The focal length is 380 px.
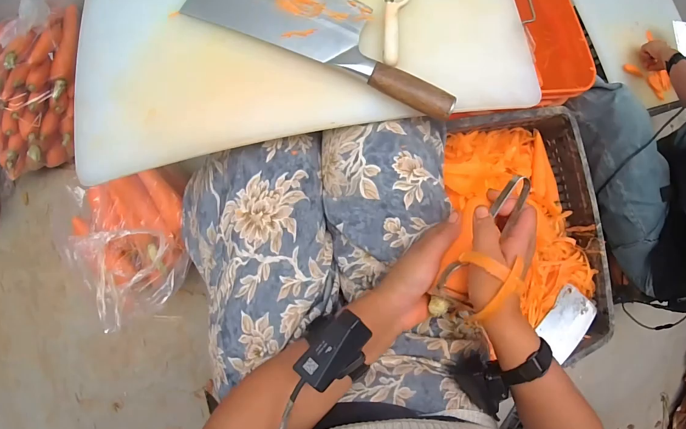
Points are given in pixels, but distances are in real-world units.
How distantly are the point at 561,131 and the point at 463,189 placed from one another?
288 millimetres

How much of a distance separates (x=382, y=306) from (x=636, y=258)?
0.671 m

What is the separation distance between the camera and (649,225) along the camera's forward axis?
1.905 feet

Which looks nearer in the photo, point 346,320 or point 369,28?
point 346,320

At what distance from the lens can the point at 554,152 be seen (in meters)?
0.668

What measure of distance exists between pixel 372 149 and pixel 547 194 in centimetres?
45.6

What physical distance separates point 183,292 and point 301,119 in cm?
55.9

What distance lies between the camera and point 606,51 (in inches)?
25.03

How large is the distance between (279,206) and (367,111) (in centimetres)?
13.4

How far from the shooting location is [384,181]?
1.296ft

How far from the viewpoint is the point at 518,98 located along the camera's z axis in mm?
394

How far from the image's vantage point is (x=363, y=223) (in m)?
0.403

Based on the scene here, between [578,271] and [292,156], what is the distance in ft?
1.935

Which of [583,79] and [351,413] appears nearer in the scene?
[351,413]

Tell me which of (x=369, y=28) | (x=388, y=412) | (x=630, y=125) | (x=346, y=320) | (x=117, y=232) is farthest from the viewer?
(x=630, y=125)

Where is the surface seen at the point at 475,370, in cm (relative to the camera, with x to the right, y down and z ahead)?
(12.9, 15.7, 33.5)

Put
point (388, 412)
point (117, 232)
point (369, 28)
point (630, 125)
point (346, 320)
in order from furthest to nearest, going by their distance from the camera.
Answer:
point (630, 125), point (117, 232), point (369, 28), point (388, 412), point (346, 320)

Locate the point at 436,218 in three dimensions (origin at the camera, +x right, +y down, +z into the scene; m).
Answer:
(0.104, 0.004, 0.410)

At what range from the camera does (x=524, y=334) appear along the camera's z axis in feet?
1.037

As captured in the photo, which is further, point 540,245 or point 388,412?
point 540,245

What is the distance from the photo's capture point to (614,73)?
63.2cm

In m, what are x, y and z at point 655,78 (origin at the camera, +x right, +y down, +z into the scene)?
(0.765, -0.371, 0.653)

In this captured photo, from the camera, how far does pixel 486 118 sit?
576 millimetres
